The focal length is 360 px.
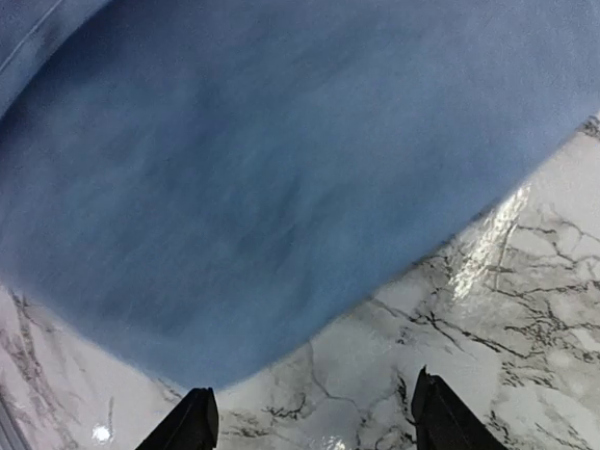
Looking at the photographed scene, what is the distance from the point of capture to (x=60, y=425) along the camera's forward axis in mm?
188

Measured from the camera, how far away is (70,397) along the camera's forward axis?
7.39 inches

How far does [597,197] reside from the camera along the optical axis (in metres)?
0.111

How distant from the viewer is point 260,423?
14.2 cm

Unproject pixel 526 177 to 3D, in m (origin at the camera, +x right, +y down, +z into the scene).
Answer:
(0.091, -0.019, 0.124)

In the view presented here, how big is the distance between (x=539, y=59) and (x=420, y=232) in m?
0.096

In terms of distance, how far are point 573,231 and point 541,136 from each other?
0.041 meters

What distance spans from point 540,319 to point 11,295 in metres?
0.361

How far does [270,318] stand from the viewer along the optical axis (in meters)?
0.143

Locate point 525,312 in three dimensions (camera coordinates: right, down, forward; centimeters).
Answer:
(8.6, 3.3, 11.5)

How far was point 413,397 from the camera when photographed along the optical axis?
0.405ft

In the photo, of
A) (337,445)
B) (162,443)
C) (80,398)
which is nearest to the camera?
(162,443)

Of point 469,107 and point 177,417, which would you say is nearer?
point 177,417

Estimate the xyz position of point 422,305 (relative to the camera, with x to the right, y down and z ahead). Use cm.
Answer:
(4.7, 3.1, 13.0)

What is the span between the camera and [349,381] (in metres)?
0.133

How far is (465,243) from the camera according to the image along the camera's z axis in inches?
5.06

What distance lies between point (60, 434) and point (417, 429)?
0.241 metres

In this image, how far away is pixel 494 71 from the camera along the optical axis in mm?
123

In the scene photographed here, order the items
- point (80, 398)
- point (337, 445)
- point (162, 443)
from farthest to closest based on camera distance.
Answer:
point (80, 398), point (337, 445), point (162, 443)

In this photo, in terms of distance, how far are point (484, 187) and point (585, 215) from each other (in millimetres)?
46

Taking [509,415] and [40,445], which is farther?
[40,445]

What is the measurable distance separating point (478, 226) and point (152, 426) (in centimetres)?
18.7

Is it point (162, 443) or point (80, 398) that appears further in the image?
point (80, 398)
